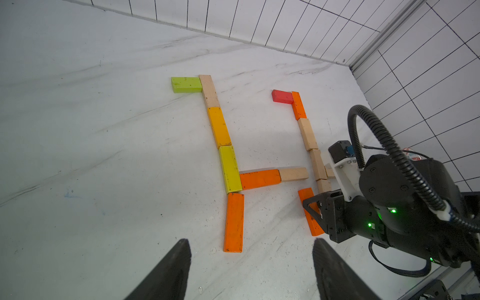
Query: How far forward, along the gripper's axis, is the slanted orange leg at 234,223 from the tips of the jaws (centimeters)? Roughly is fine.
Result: 14
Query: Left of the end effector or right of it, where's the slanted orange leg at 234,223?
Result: left
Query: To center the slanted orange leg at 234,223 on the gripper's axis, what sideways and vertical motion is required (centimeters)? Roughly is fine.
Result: 2 to the left / 15 down
